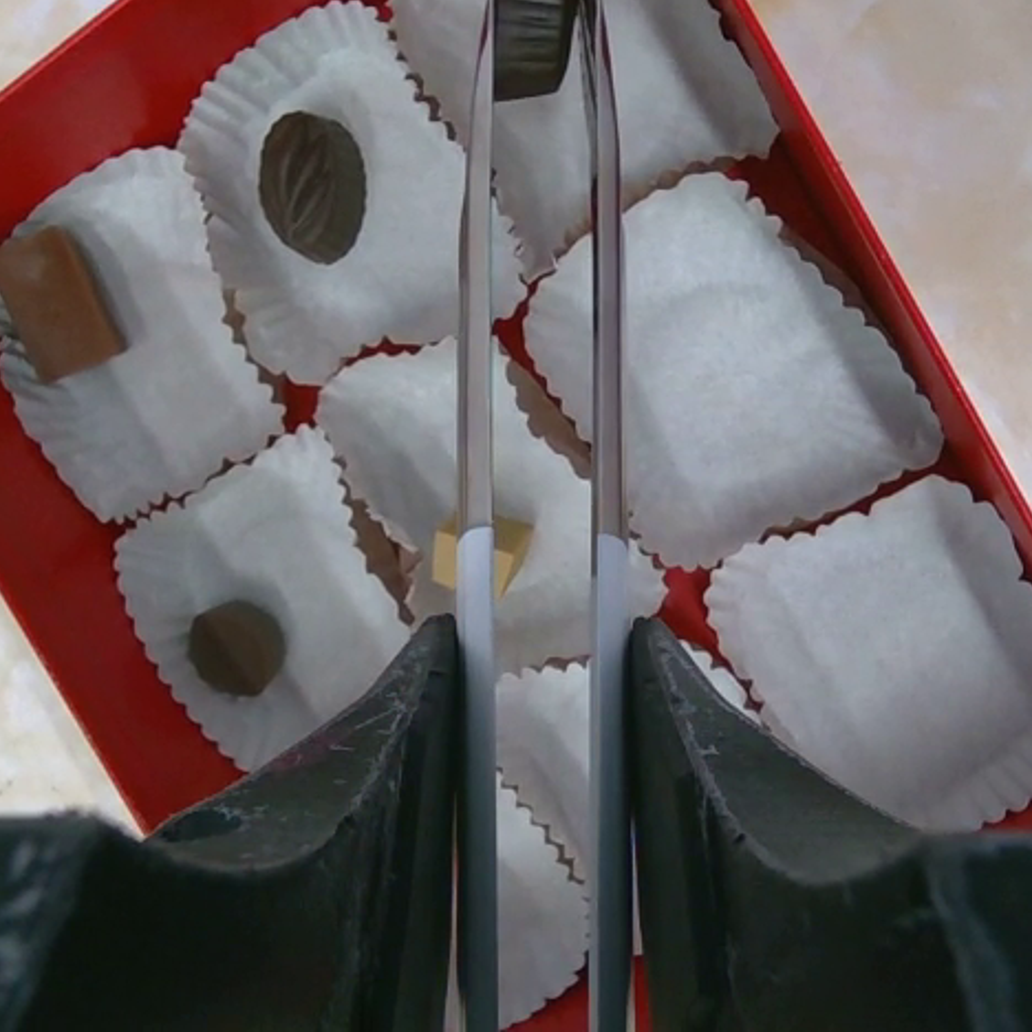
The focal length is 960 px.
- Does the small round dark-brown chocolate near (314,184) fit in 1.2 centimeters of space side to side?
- No
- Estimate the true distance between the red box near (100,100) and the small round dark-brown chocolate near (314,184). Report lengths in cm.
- 4.9 centimeters
